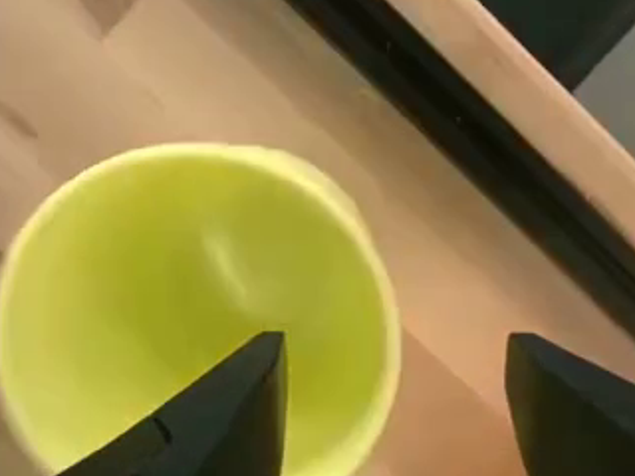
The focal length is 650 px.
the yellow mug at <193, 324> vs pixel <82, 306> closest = pixel <82, 306>
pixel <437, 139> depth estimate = 21.5 cm
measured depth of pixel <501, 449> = 23.1 cm
